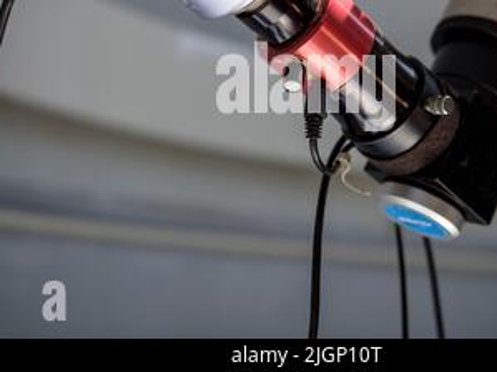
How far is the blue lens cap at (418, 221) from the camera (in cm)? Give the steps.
Edges: (385, 209), (451, 235)
Real size: about 5.0 cm
Apparent size = sqrt((451 - 385)^2 + (235 - 209)^2) = 71 px
Focal length: about 600 px
Depth = focal length * real size / apparent size = 600 * 5.0 / 71 = 42.3 cm
